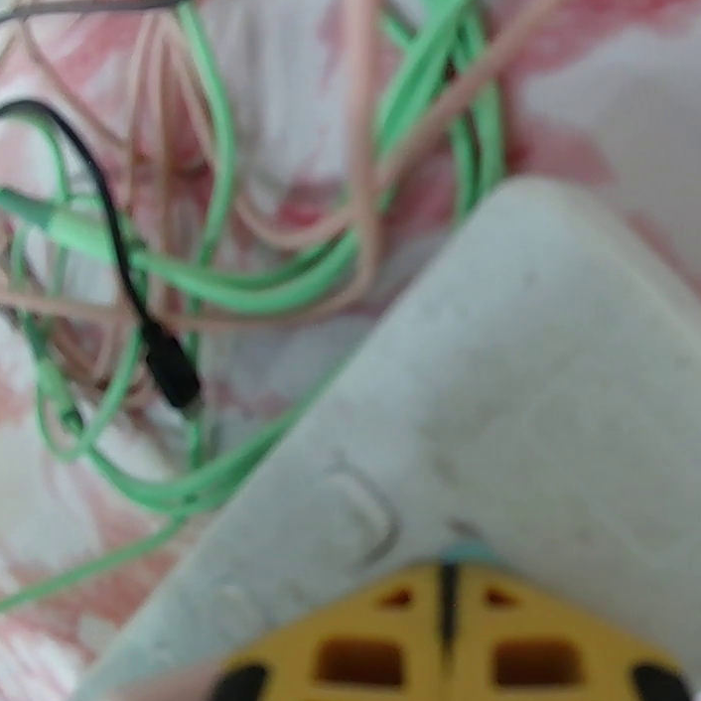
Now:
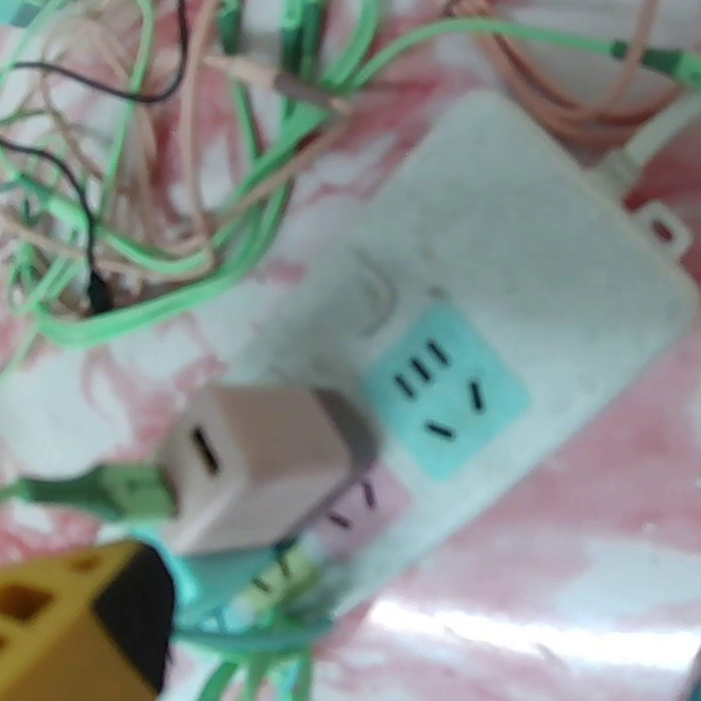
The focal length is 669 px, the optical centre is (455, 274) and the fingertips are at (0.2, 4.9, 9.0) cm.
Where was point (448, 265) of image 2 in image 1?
[480, 489]
